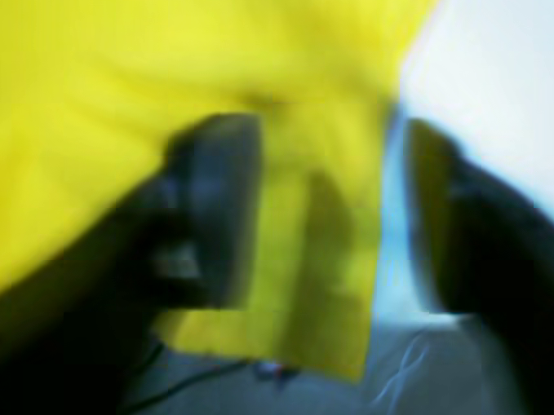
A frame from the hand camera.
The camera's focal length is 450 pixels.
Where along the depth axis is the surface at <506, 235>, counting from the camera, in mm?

about 72 millimeters

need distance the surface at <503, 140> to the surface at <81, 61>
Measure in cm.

about 16.3 centimeters

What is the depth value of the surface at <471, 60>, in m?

about 0.166 meters

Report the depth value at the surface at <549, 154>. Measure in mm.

about 166 millimeters

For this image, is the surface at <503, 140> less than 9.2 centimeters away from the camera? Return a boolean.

false

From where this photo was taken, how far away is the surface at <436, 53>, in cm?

about 16.8 centimeters

